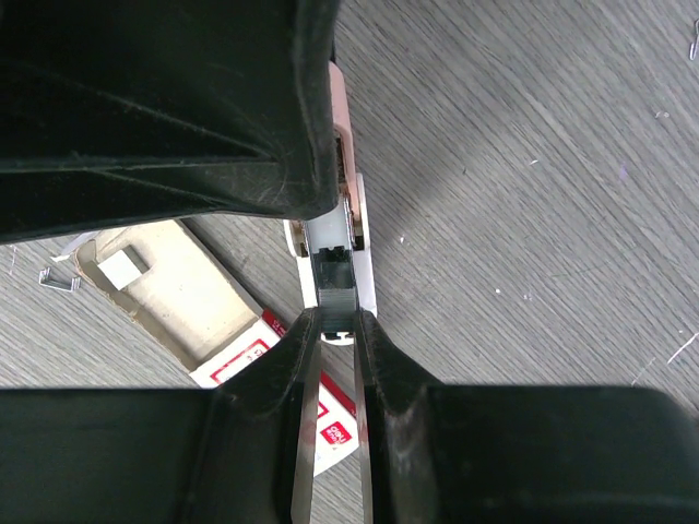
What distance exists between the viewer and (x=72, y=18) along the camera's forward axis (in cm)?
4.3

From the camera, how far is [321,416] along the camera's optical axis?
0.174 m

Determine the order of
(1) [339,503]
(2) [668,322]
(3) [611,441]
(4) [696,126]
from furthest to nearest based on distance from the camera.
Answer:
(1) [339,503] > (2) [668,322] > (4) [696,126] > (3) [611,441]

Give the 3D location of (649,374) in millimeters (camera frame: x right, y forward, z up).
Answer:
(132, 184, -47)

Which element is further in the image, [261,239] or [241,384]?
[261,239]

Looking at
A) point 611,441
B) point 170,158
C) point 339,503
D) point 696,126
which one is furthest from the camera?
point 339,503

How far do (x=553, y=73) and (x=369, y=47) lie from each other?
2.57 inches

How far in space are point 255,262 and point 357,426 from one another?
0.081 metres

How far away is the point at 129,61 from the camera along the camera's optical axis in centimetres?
5.0

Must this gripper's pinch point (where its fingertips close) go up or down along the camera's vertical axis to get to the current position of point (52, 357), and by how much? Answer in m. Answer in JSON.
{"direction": "down", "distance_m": 0.020}

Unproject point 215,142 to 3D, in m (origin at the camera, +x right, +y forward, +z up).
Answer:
(-0.020, 0.067, 0.020)

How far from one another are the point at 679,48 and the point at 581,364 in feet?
0.404

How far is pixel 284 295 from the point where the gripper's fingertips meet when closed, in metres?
0.031

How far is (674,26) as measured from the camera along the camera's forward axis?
0.146 m

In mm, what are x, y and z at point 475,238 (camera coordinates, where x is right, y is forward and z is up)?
(51, 166, 11)

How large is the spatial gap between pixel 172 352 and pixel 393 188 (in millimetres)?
107

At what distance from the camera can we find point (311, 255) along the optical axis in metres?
0.146

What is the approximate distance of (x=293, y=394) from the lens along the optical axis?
3.02 inches

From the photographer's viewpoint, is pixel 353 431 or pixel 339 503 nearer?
pixel 353 431

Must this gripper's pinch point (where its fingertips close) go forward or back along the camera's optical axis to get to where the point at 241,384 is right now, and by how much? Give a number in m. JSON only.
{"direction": "back", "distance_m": 0.068}

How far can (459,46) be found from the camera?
0.147m

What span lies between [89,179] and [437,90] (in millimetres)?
120

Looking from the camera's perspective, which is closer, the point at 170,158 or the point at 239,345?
the point at 170,158

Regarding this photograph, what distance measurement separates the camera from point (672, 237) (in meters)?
0.167

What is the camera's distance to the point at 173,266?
0.541 feet

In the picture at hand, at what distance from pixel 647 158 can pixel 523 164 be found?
4.6 centimetres

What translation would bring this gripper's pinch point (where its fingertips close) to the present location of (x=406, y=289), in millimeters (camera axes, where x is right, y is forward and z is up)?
(27, 22, 9)
